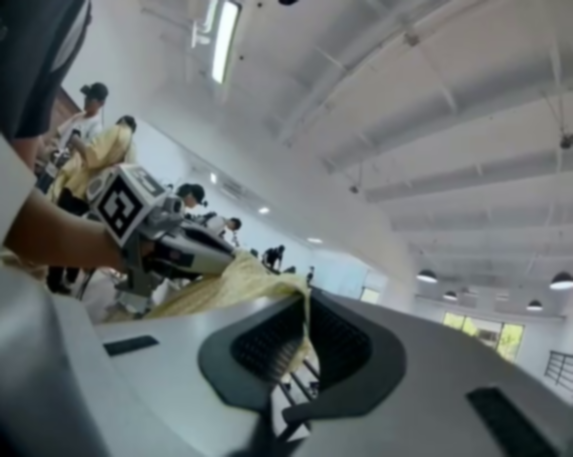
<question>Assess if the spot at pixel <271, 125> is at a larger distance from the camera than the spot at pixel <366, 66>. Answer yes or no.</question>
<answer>yes</answer>
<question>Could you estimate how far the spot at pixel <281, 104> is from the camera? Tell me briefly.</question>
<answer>Roughly 2.51 metres from the viewpoint.</answer>
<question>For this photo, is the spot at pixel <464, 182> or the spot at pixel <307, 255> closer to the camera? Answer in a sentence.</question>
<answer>The spot at pixel <464, 182> sits closer.</answer>
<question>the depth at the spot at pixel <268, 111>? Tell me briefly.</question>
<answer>Around 2.80 metres.</answer>
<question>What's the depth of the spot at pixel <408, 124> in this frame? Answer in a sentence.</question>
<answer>It's about 1.88 metres away.</answer>
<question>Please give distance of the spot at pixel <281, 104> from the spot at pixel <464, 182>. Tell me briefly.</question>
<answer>Estimated: 3.81 metres.</answer>
